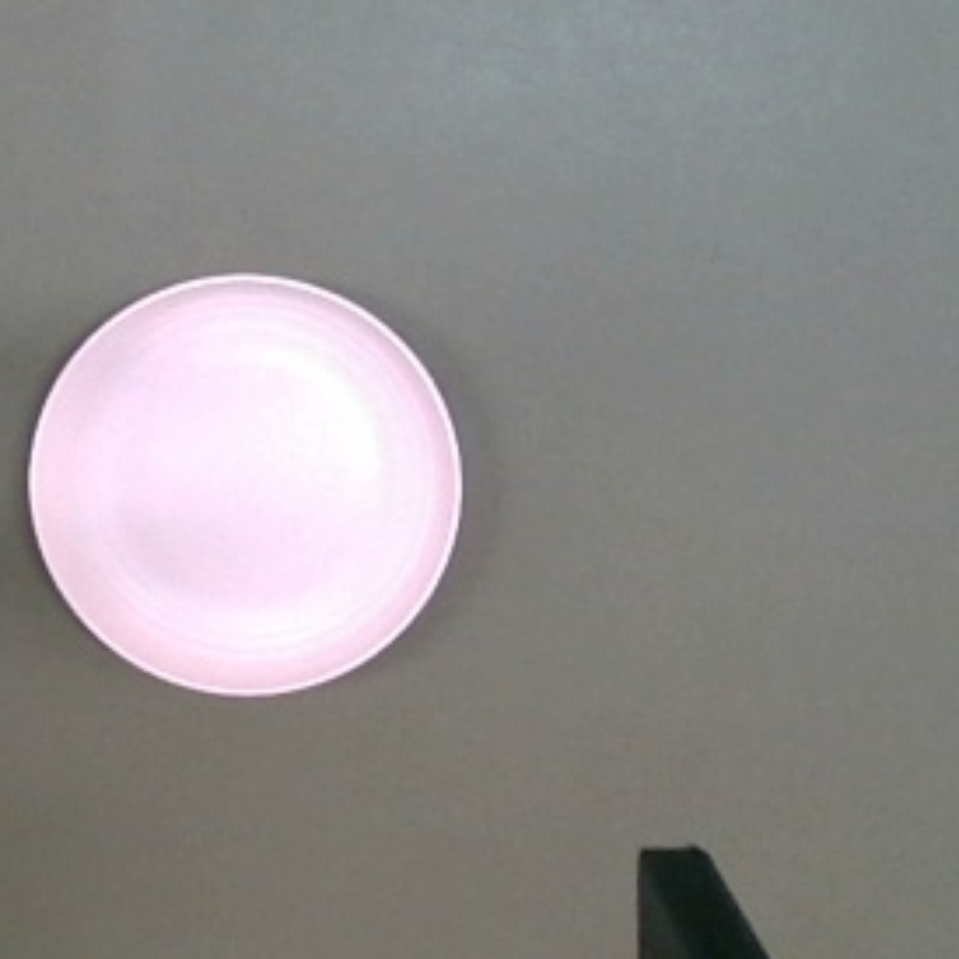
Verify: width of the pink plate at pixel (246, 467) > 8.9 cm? yep
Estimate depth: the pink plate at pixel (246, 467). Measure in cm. Around 63.5 cm.
